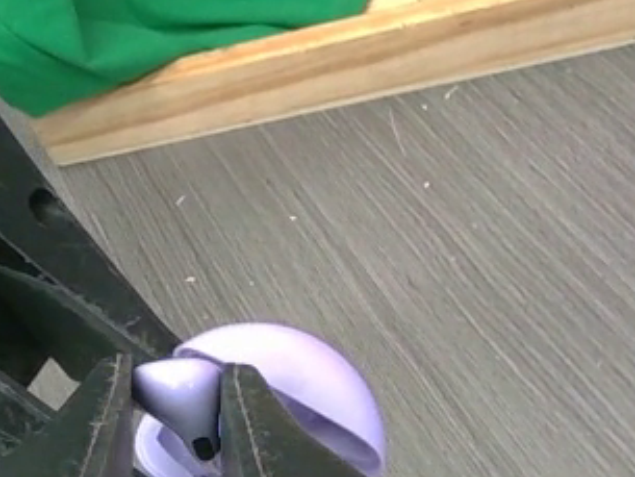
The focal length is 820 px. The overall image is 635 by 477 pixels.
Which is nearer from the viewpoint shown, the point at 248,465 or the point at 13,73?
the point at 248,465

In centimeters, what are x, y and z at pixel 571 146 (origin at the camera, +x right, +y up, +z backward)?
(13.0, 4.7, -45.4)

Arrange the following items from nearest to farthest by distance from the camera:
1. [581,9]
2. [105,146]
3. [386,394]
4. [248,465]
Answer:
[248,465] → [386,394] → [581,9] → [105,146]

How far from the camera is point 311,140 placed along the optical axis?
48.4 centimetres

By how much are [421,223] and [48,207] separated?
0.29 meters

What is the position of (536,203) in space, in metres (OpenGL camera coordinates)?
(0.109, 0.017, -0.437)

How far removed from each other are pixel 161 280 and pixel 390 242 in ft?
0.41

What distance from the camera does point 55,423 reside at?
0.11 meters

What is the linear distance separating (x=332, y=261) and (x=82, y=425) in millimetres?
332

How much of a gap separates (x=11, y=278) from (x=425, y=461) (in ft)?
0.79

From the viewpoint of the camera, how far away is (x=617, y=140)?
0.45 meters

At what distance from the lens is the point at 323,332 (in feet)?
1.35

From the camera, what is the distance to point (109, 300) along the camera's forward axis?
6.96 inches

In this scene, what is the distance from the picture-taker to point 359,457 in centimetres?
16.0

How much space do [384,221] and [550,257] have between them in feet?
0.27

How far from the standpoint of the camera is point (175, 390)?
0.440 feet

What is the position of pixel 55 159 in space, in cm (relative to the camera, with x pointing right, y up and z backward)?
(-16.4, 5.0, -49.8)

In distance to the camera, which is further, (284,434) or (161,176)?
(161,176)

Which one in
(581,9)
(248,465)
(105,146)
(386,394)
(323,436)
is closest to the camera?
(248,465)

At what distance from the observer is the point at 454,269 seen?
0.42 m

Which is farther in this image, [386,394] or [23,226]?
[386,394]

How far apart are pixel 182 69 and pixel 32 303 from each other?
0.977ft

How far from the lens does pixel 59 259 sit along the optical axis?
174mm
